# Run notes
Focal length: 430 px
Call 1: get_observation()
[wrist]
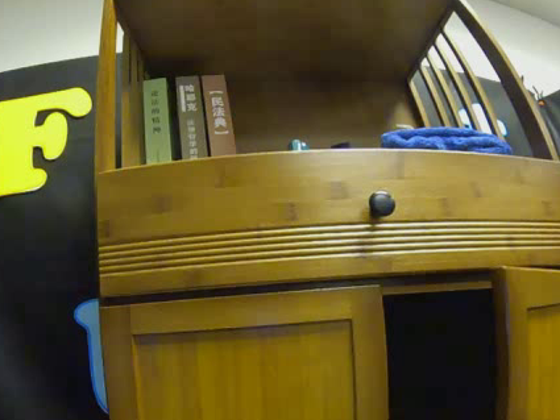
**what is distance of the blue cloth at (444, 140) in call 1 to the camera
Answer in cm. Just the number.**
55.0

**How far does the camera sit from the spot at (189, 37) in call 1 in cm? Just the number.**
74.4

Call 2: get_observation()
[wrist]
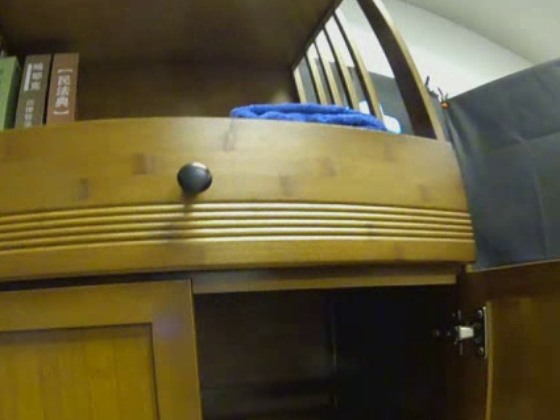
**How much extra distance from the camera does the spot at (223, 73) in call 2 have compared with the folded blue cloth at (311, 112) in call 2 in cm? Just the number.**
36.0

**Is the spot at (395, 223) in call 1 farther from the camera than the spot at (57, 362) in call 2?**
Yes.

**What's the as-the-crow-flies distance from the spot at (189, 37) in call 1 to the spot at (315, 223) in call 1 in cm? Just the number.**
55.2

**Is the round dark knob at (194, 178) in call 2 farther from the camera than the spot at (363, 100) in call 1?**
No.

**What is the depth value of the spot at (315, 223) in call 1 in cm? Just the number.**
41.1

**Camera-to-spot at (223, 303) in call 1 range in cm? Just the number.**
38.1

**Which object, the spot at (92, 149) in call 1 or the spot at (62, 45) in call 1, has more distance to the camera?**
spot at (62, 45) in call 1

